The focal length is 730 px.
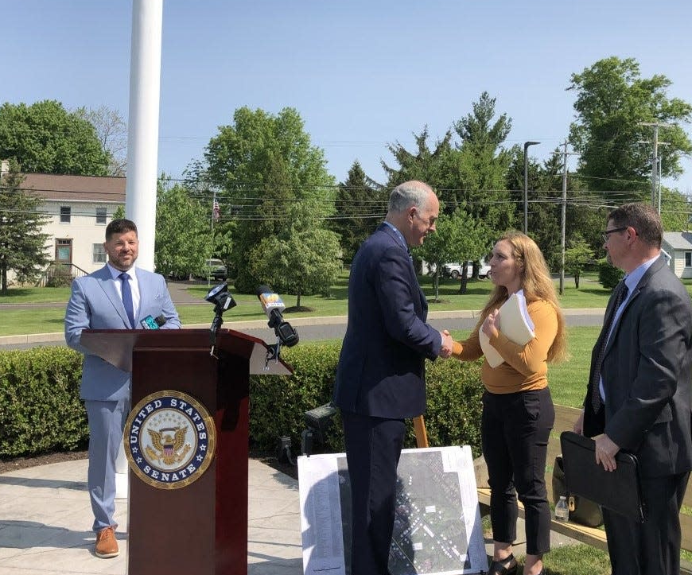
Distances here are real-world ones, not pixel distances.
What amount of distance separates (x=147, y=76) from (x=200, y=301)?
34844mm

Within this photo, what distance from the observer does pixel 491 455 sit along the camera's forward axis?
13.2 feet

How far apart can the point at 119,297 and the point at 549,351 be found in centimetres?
283

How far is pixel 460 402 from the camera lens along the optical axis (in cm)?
604

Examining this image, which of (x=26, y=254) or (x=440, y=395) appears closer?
(x=440, y=395)

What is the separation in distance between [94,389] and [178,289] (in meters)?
46.3

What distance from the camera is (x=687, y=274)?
223ft

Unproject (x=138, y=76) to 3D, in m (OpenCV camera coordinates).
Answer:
(-1.78, -1.81, 6.25)

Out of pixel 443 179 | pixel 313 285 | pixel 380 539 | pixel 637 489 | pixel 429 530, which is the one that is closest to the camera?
pixel 637 489

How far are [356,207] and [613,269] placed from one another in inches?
1067

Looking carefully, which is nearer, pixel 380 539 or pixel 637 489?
pixel 637 489

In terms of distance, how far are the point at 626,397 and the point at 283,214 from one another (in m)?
48.3

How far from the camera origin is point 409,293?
362 centimetres

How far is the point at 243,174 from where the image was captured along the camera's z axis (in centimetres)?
6338

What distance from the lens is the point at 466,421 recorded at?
6.07 meters

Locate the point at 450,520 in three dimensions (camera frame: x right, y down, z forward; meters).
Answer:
(0.64, 1.43, 4.45)

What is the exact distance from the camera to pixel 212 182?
225 feet

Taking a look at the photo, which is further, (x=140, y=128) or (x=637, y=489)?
(x=140, y=128)

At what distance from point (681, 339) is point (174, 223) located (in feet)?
130

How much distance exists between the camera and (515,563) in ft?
13.5

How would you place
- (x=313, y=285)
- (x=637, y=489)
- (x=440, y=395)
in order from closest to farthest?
1. (x=637, y=489)
2. (x=440, y=395)
3. (x=313, y=285)

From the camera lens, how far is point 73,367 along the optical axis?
7168 millimetres

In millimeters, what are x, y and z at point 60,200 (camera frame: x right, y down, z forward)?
(-23995, -7364, 61442)
